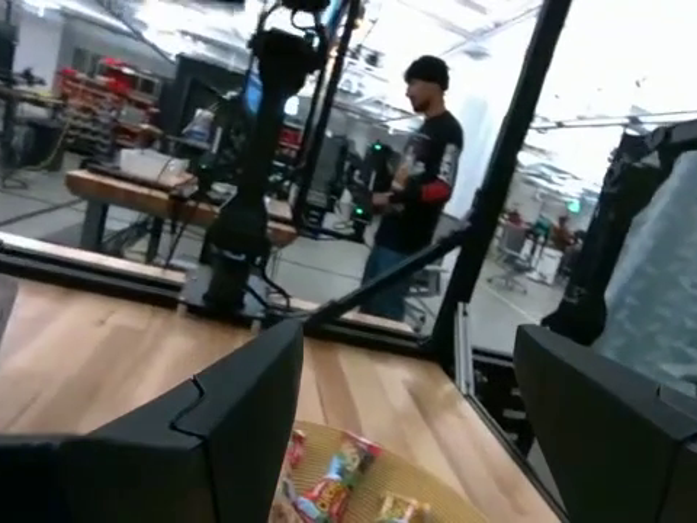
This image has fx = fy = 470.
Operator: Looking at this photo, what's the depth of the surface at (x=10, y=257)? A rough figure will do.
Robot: 0.68 m
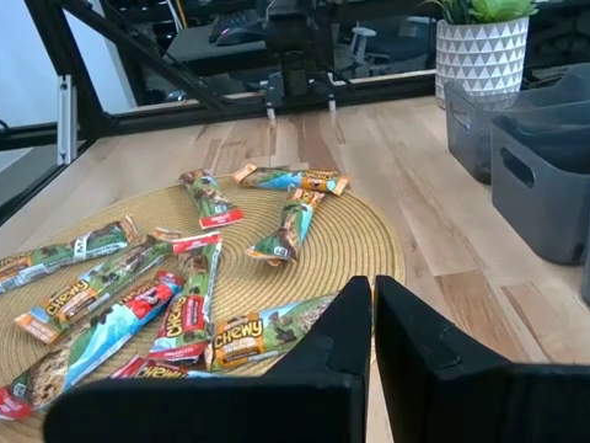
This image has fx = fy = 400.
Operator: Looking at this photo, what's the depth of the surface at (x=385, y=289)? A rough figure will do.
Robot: 0.09 m
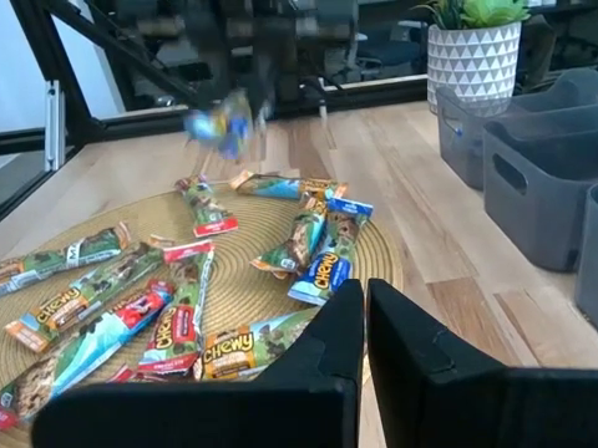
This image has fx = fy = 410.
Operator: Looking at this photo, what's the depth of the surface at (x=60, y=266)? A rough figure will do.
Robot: 0.38 m
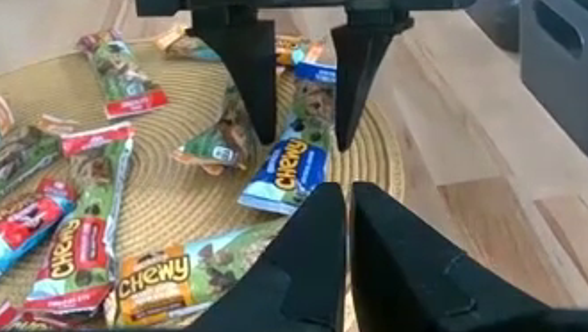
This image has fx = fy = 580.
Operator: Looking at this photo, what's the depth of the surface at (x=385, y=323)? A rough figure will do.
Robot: 0.08 m
